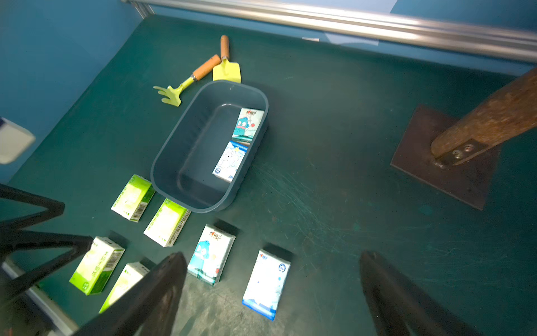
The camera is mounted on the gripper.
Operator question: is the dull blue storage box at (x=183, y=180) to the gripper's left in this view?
Yep
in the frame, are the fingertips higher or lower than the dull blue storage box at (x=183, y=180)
The fingertips are lower in the frame.
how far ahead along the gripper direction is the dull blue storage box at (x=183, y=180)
Close to 274 millimetres.
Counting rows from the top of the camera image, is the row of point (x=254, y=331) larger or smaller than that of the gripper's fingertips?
The row number is larger for point (x=254, y=331).
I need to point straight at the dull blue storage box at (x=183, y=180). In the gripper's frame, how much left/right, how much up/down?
Move 183 millimetres left and 128 millimetres down.
